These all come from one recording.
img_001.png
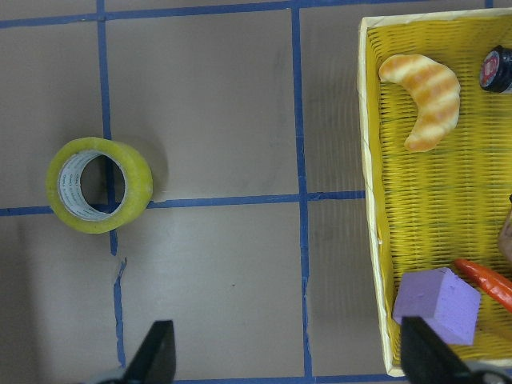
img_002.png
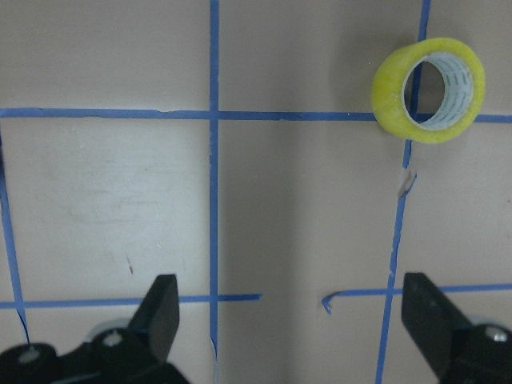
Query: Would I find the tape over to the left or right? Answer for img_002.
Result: Right.
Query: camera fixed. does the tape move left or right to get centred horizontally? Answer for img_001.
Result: Right.
